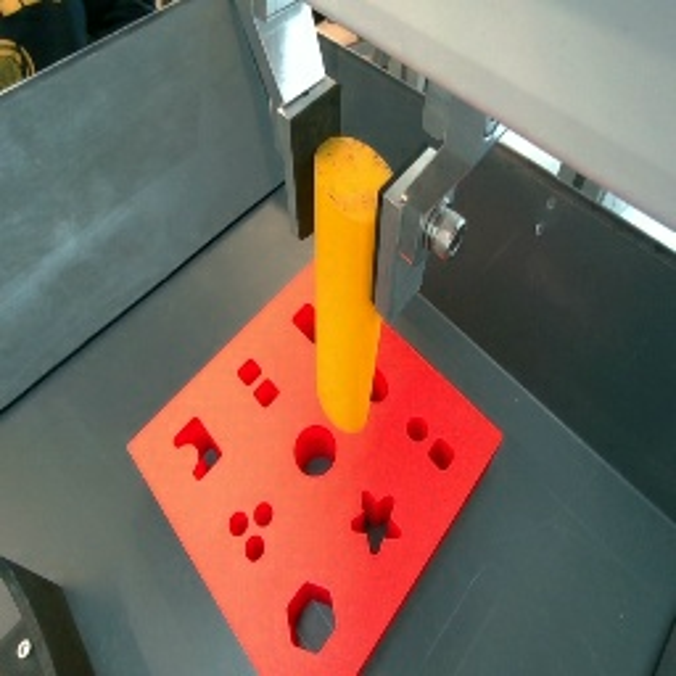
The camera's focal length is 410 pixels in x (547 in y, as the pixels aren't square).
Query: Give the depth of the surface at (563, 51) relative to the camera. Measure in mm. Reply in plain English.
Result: Estimated at 60 millimetres.
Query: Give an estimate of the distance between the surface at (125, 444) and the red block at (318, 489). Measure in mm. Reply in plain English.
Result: The distance is about 211 millimetres.
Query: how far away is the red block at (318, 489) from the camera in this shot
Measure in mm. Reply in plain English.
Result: Depth: 330 millimetres.
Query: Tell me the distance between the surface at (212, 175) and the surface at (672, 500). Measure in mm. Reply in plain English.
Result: Close to 543 millimetres.
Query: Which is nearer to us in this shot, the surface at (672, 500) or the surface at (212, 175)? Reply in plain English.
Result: Pretty sure it's the surface at (672, 500).
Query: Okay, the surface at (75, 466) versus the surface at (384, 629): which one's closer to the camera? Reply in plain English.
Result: the surface at (384, 629)
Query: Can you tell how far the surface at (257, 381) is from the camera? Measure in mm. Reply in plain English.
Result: It's about 378 millimetres away.
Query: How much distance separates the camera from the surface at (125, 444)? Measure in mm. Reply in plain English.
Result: I'd estimate 409 millimetres.
